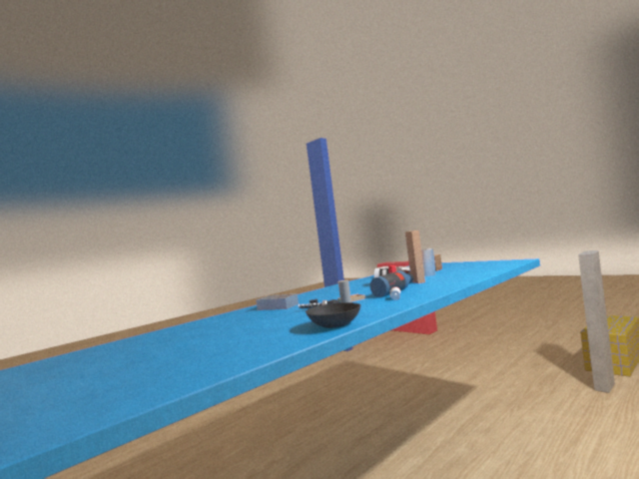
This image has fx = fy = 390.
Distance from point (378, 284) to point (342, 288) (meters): 0.130 meters
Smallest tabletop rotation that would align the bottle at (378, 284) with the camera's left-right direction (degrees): 46°
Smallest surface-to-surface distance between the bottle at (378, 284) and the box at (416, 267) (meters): 0.053 meters
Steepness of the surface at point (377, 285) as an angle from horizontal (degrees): 90°
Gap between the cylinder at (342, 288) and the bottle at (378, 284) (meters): 0.103 meters
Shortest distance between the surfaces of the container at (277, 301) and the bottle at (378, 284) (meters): 0.213 meters
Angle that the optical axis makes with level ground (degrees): 1°
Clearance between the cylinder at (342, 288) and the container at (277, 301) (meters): 0.163 meters
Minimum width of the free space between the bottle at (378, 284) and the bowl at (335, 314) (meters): 0.224 meters
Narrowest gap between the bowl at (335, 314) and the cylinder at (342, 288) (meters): 0.121 meters
